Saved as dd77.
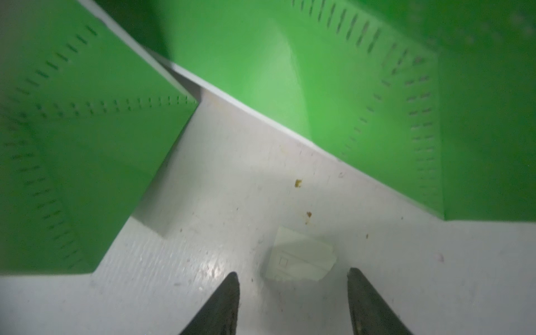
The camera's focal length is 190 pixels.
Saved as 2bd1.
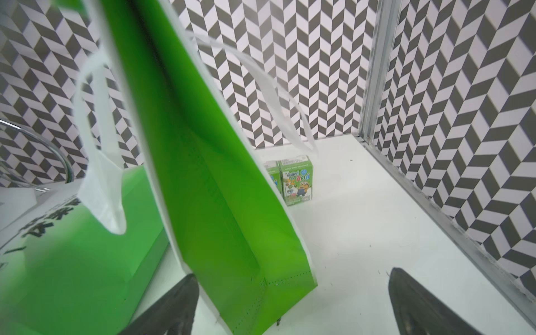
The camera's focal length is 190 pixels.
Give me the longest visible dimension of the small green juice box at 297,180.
75 millimeters
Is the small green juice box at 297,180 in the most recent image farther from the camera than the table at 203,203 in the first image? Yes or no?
Yes
